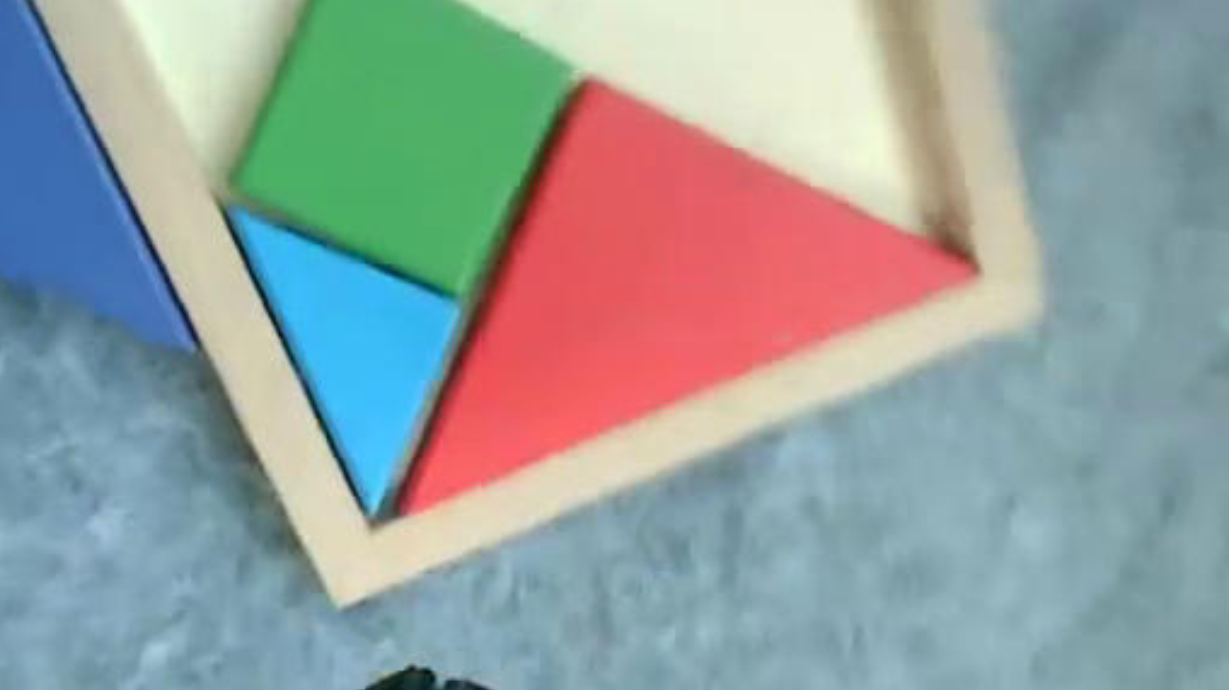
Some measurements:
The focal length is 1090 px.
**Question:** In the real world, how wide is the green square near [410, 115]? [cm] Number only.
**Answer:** 3.6

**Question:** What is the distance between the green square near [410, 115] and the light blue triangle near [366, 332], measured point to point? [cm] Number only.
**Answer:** 3.0

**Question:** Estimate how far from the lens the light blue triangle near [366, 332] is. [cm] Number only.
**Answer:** 15.5

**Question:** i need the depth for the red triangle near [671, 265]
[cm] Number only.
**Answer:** 16.0

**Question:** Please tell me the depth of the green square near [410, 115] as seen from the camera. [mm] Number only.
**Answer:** 147

